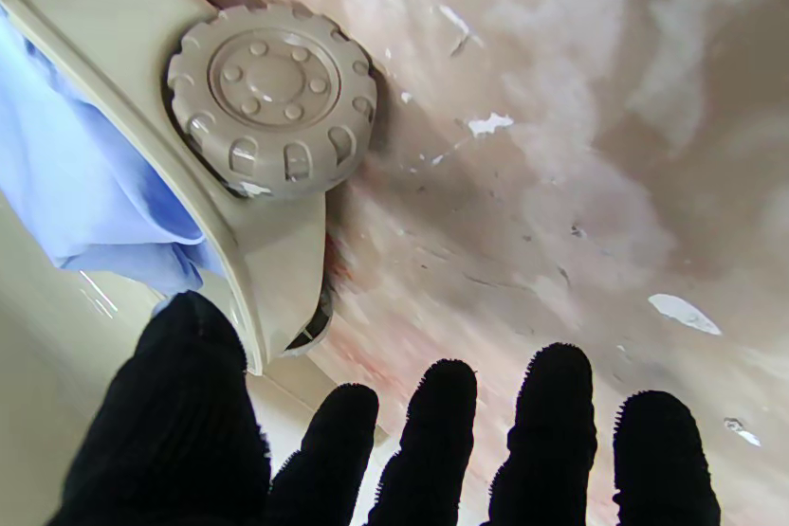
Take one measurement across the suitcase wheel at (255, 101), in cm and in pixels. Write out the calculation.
Actual span ≈ 5.7 cm
Edges: (170, 108), (379, 93)
Span in pixels = sqrt((379 - 170)^2 + (108 - 93)^2) = 210 px
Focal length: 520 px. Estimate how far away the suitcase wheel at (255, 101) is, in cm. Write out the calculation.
Depth = focal length * actual span / span in pixels = 520 * 5.7 / 210 = 14.1 cm
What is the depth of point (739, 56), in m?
0.088
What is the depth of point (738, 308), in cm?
12.1
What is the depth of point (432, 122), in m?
0.151
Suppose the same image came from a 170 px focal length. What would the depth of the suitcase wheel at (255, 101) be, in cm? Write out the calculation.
Depth = focal length * actual span / span in pixels = 170 * 5.7 / 210 = 4.6 cm
